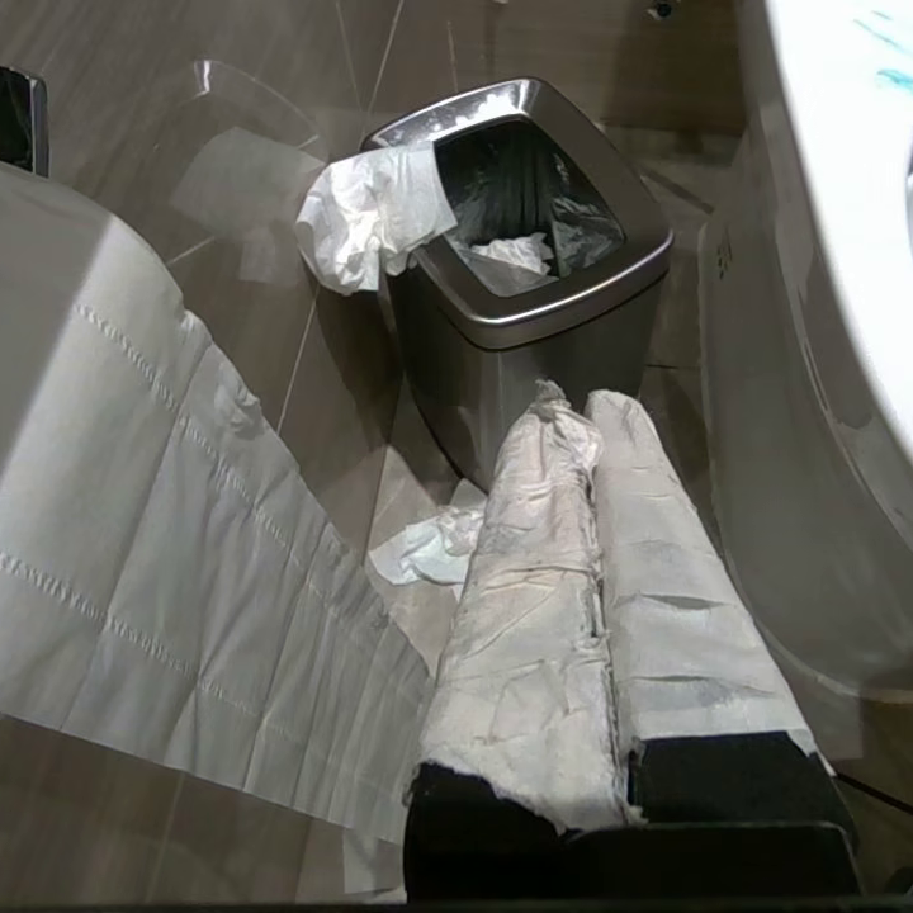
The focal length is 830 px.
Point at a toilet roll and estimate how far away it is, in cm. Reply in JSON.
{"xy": [10, 528], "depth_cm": 15.3}
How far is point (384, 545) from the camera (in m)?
0.80
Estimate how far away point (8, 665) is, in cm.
15.3
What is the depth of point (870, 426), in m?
0.38
